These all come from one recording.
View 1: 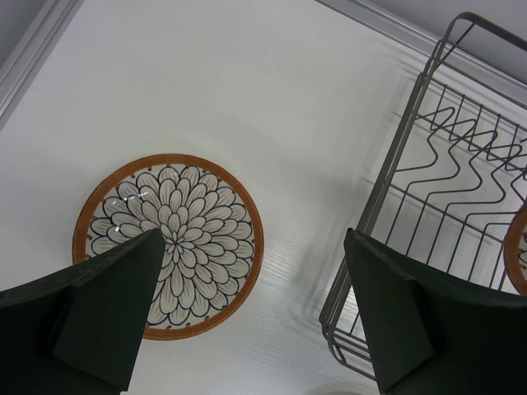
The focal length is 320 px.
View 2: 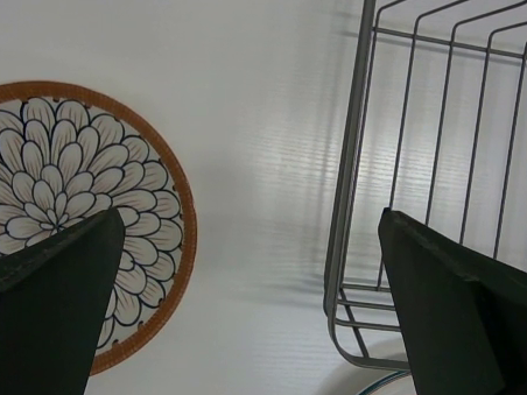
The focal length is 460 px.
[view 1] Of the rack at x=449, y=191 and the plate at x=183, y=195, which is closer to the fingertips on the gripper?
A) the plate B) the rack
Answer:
A) the plate
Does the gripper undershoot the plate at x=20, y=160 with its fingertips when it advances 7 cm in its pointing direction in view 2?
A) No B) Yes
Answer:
B) Yes
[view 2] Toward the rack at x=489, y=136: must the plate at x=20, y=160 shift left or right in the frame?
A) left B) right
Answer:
B) right
